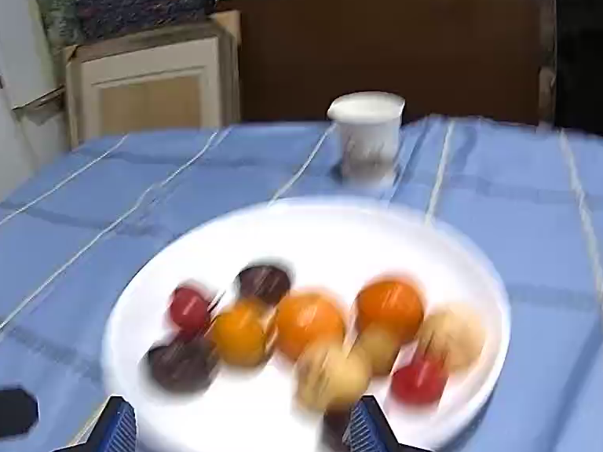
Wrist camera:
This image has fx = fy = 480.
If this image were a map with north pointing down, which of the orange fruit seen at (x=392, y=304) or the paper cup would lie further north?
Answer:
The orange fruit.
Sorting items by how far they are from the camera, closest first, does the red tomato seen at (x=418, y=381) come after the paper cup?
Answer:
No.
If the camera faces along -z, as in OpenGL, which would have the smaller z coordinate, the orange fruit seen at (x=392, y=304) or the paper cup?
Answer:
The paper cup.
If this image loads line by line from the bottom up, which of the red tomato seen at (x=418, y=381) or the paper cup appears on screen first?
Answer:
The red tomato.
